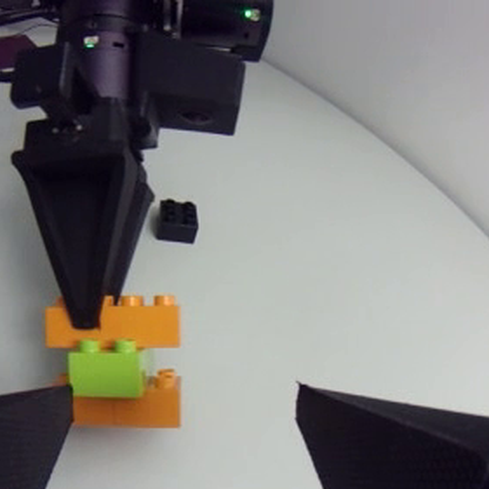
End to end, the lime green brick @ (x=112, y=369) spans about 3 centimeters.
The lime green brick @ (x=112, y=369) lies at roughly 16 centimeters from the camera.
The distance from the camera to the square black brick @ (x=176, y=220) is 32 centimeters.
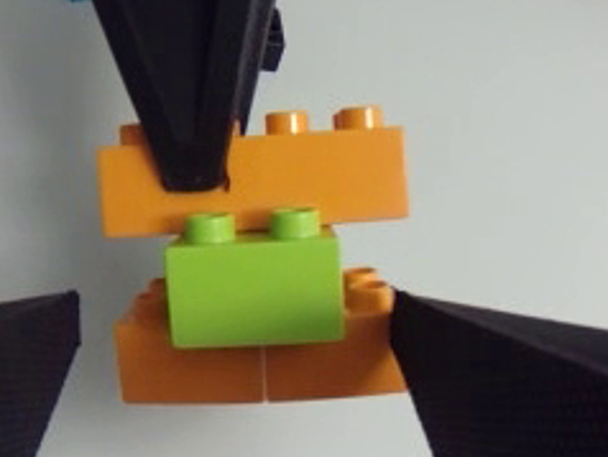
End to end, the green brick spans about 3 centimeters.
The green brick lies at roughly 10 centimeters from the camera.
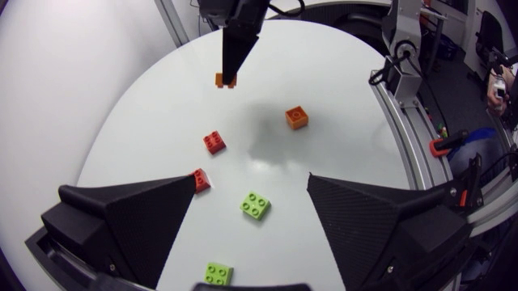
The green brick lies at roughly 24 centimeters from the camera.
